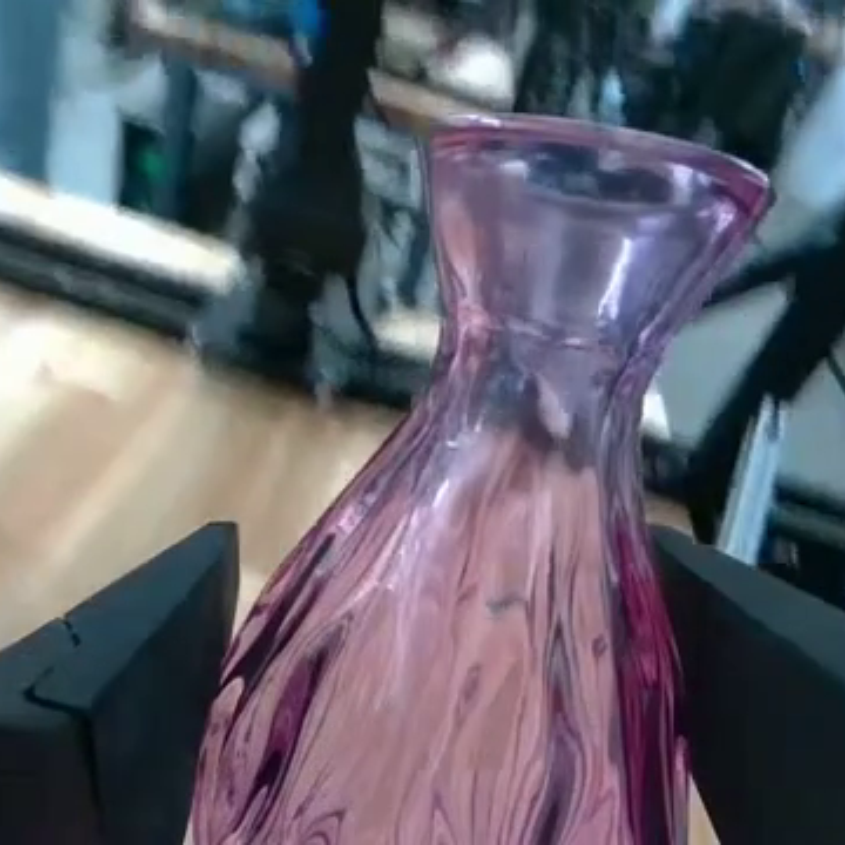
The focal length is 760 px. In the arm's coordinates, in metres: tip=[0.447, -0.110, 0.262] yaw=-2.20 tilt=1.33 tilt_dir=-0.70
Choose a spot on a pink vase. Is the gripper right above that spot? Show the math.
Pink vase: pixel (491, 541)
Going straight down, the gripper lands at: (448, 562)
Error right in the picture ≈ -0.002 m
Error up in the picture ≈ -0.015 m, ignoring height (the point only appears above the landing spot because of the viewpoint)
Picture right, in the arm's axes = (cos(yaw), sin(yaw)) = (cos(-2.20), sin(-2.20)) = (-0.589, -0.808)
Picture up, in the arm's axes = (-sin(yaw), cos(yaw)) = (0.808, -0.589)
Move = error right × picture right + error up × picture up = -0.002 × (-0.589, -0.808) + (-0.015) × (0.808, -0.589) = (-0.011, 0.010) m
Goal = tip + move = (0.447, -0.110) + (-0.011, 0.010) = (0.436, -0.100) m
Distance to move = √((-0.011)² + 0.010²) = 0.015 m
Lined up (within 0.02 m)? 0.015 < 0.02, so yes
